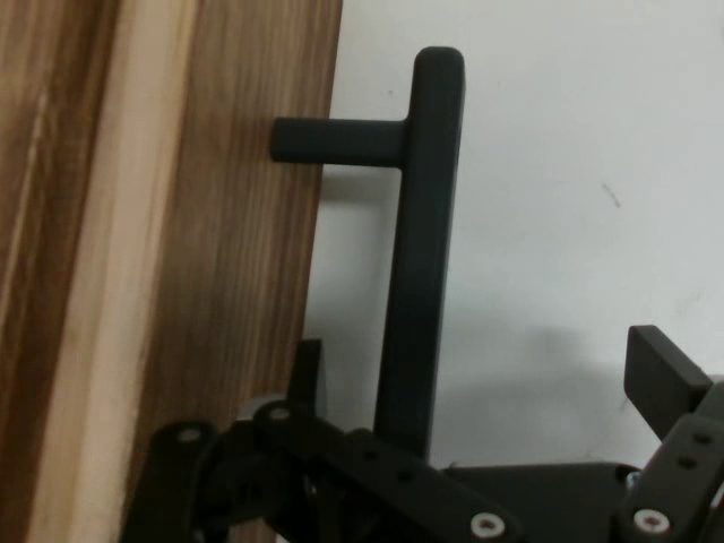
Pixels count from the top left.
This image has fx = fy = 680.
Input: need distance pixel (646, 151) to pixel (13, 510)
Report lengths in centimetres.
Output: 21.3
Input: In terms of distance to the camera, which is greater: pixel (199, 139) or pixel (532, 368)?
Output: pixel (532, 368)
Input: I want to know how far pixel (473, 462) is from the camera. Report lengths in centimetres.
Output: 23.3
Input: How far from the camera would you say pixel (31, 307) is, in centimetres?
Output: 13.8
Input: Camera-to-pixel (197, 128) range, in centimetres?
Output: 15.8
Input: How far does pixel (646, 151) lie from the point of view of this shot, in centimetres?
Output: 23.6
